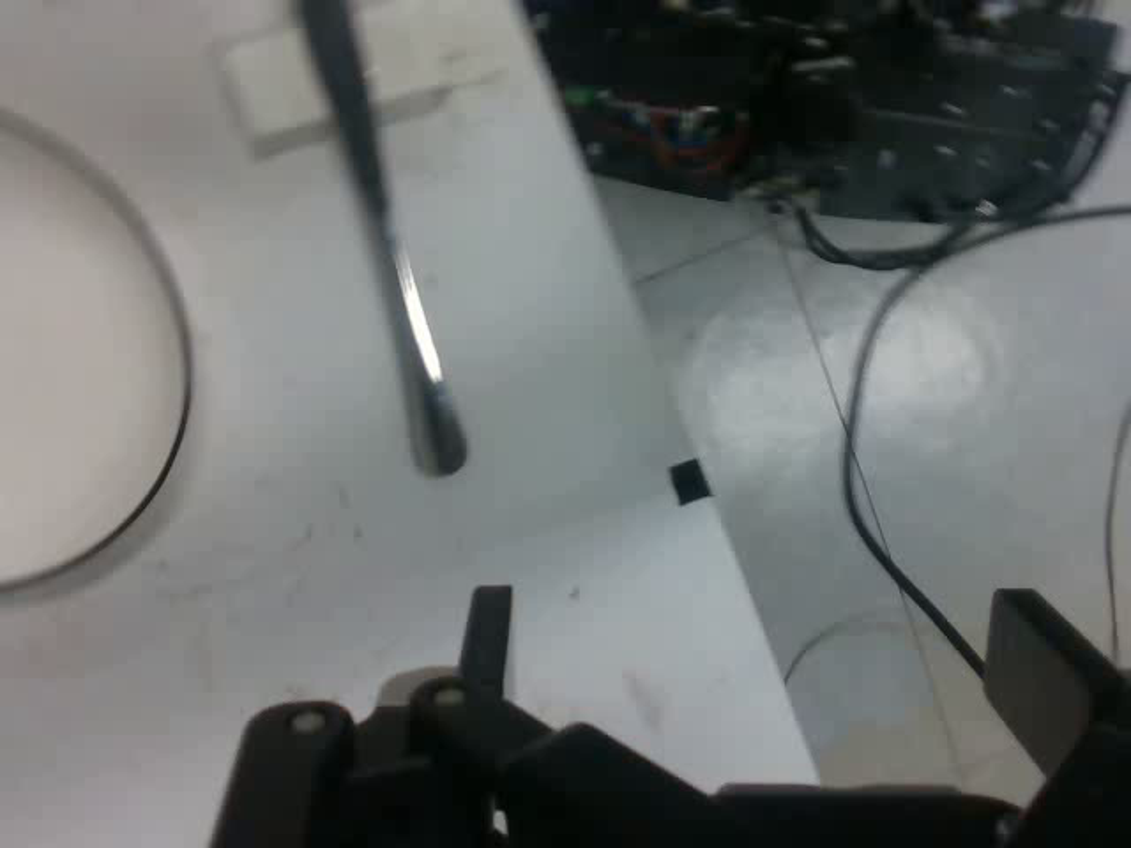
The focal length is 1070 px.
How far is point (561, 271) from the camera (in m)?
0.413
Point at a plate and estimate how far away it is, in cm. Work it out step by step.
Position in the image: (108, 440)
Edge pixels: (97, 168), (97, 553)
Apparent size = 553 − 168 = 385 px
Real size ≈ 14.5 cm
Depth = focal length × real size / apparent size = 1070 × 14.5 / 385 = 40.3 cm
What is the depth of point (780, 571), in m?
1.094
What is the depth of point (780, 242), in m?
1.005
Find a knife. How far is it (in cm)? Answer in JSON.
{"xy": [416, 355], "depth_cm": 41.6}
